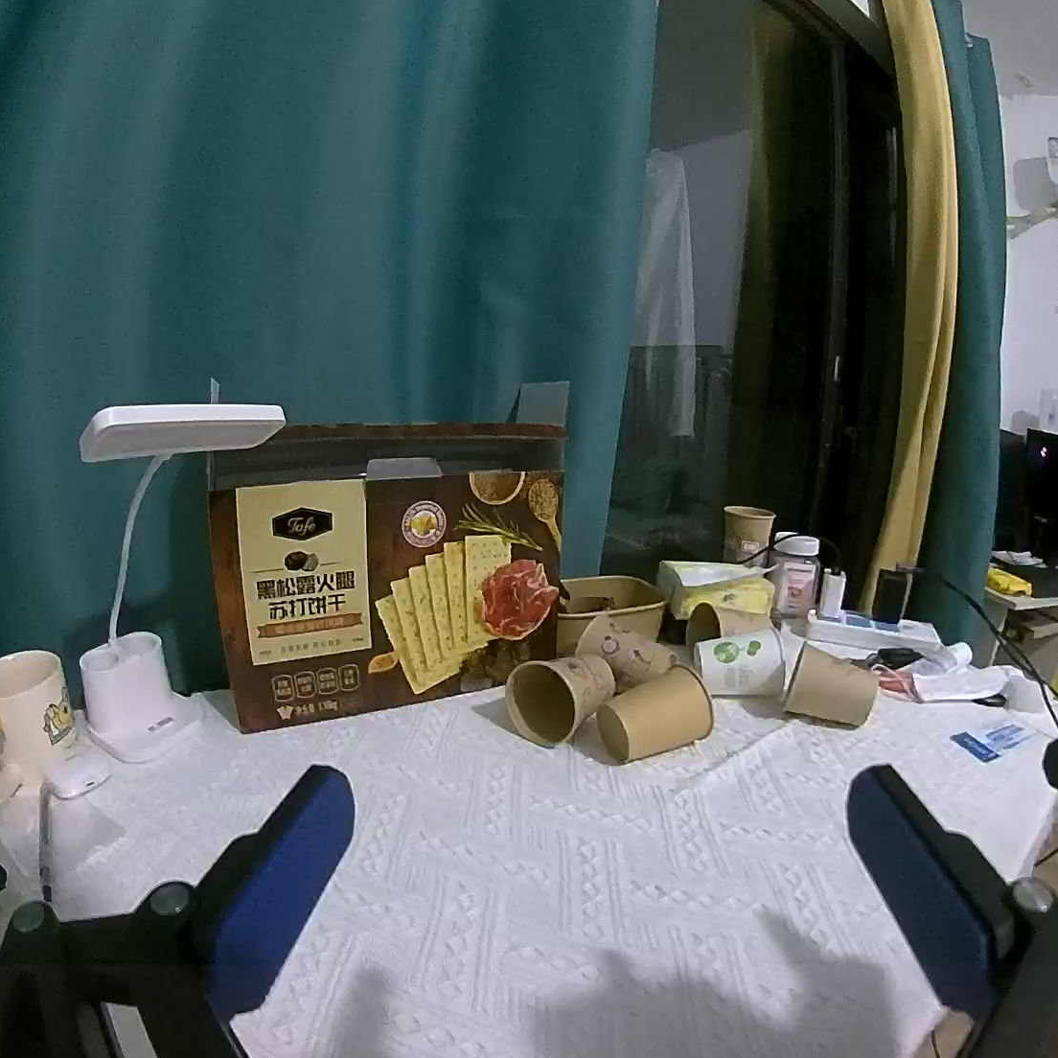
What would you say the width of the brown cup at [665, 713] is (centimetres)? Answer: 5.8 cm.
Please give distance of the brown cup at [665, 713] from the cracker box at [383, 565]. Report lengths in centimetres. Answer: 26.3 cm.
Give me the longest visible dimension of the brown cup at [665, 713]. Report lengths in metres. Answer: 0.094 m.
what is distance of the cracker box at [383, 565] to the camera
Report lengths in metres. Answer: 0.476 m.
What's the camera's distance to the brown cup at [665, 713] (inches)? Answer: 18.2 in.
